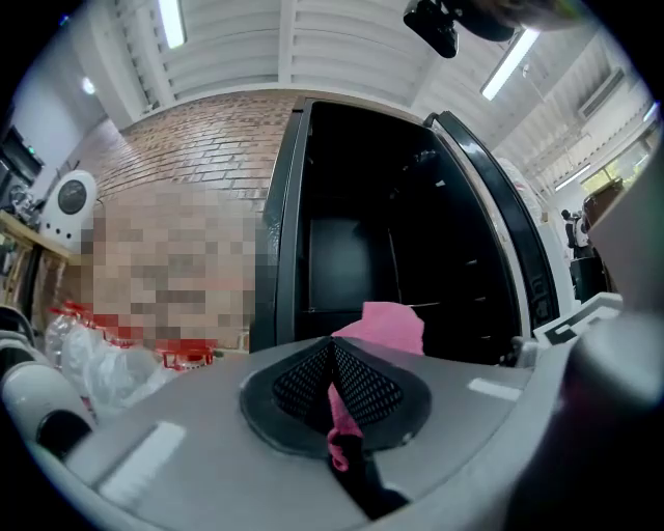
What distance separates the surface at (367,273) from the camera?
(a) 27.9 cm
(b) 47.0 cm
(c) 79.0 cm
b
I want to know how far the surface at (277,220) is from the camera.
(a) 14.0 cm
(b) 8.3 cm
a
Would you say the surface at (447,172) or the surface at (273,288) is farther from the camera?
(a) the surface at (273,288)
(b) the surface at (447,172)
b
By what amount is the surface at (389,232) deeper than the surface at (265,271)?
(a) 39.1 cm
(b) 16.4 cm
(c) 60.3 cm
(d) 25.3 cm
a
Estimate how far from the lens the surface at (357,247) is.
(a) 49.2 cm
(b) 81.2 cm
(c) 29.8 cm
a
